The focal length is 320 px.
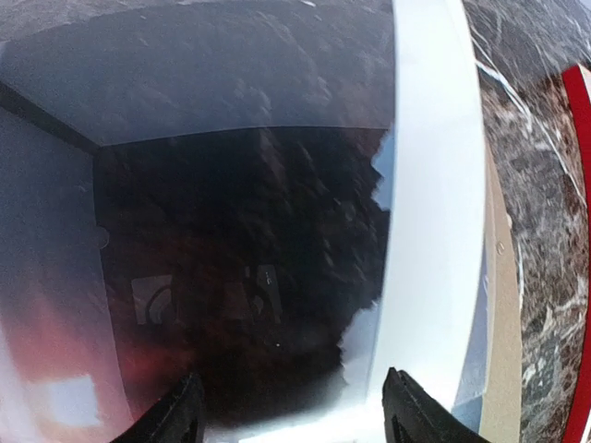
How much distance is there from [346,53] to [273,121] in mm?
47

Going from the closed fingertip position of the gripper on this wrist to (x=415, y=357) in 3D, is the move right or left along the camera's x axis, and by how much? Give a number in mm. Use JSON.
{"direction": "right", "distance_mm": 49}

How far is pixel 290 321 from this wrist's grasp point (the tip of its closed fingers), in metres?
0.023

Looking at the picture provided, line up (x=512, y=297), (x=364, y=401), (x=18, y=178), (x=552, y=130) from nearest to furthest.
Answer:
(x=18, y=178) → (x=364, y=401) → (x=512, y=297) → (x=552, y=130)

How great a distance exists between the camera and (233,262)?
100mm

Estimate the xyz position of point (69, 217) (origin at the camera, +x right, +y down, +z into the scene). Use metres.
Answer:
(-0.072, -0.002, 0.088)

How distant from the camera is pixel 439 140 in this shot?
0.122m

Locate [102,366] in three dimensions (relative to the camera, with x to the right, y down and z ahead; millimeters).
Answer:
(-62, 49, 87)

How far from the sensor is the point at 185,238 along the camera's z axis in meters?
0.097

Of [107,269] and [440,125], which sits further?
[440,125]

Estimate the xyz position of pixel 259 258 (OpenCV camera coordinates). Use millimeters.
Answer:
(-9, 12, 102)

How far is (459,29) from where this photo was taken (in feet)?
0.452

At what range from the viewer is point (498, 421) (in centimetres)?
12.5

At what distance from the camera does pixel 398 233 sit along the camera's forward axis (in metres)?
0.114

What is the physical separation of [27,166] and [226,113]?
76 mm

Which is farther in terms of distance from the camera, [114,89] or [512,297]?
[512,297]

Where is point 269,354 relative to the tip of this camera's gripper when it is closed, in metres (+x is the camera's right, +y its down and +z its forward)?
(-0.009, -0.010, 0.008)

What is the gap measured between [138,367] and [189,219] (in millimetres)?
53

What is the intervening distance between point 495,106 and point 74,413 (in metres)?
0.241

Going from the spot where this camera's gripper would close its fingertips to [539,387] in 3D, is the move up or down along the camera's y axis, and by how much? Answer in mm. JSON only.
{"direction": "down", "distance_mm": 53}

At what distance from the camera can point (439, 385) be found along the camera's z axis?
0.115 meters

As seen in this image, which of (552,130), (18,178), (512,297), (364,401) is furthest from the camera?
(552,130)

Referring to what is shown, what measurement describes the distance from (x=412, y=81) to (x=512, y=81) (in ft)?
0.306

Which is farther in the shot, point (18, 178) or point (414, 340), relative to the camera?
point (414, 340)

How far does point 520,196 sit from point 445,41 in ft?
0.302

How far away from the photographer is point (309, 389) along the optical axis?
10.3 cm

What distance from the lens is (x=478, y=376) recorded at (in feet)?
0.399
